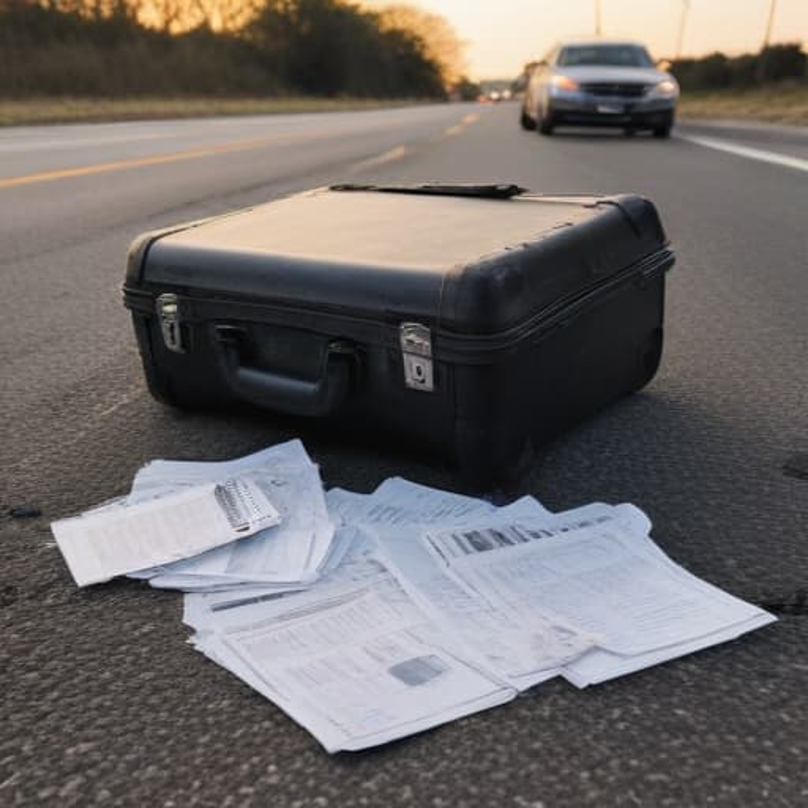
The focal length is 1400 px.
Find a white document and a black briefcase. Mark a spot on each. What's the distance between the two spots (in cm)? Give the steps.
White document: at (594, 584), depth ≈ 112.1 cm
Black briefcase: at (409, 313), depth ≈ 126.2 cm
Difference across the image ≈ 27.0 cm
Depth difference = 126.2 − 112.1 = 14.1 cm
Total distance = √(difference across the image² + depth difference²) = √(27.0² + 14.1²) = 30.5 cm
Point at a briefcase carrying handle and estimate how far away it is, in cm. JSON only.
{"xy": [283, 384], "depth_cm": 135.6}
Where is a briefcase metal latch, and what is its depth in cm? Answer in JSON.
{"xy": [417, 355], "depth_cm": 127.0}
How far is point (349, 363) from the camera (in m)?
1.312
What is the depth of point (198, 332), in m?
1.435
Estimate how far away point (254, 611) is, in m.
1.095
